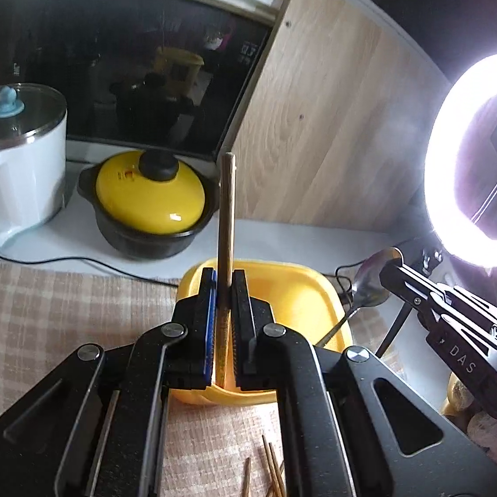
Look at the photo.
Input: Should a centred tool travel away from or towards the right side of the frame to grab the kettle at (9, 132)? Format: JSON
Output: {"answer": "away from"}
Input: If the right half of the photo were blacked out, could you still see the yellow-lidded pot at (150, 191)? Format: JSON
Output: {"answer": "yes"}
